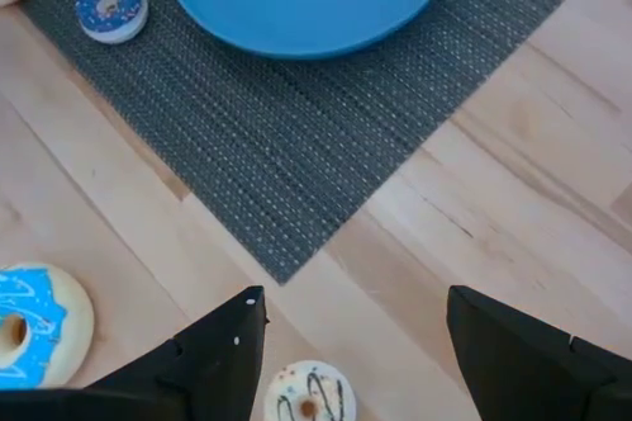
<question>Suppose the cream donut at pixel (309, 401) and the blue donut at pixel (14, 291) switched positions. On which side of the blue donut at pixel (14, 291) would the cream donut at pixel (309, 401) then be, right or left?
a. right
b. left</question>
<answer>b. left</answer>
<question>Which side of the cream donut at pixel (309, 401) needs a block so the blue donut at pixel (14, 291) can't slide sideways into it, left or right, from the camera's view?
a. right
b. left</question>
<answer>b. left</answer>
<question>If the image is revealed gradually from the bottom up, which of the cream donut at pixel (309, 401) or the blue donut at pixel (14, 291) appears last?
a. the cream donut
b. the blue donut</question>
<answer>b. the blue donut</answer>
